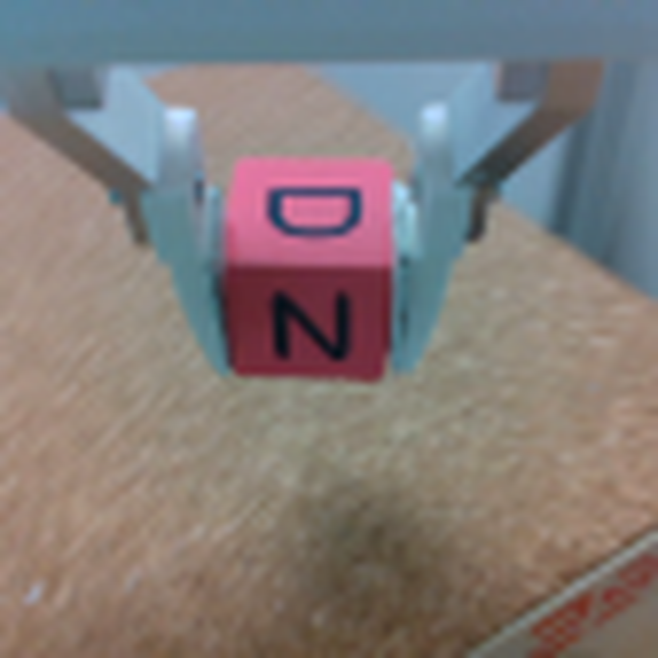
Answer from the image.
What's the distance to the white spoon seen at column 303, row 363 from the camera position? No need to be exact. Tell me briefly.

I don't see the white spoon anywhere in the frame.

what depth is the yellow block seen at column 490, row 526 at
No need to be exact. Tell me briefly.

I don't see any yellow block in this image.

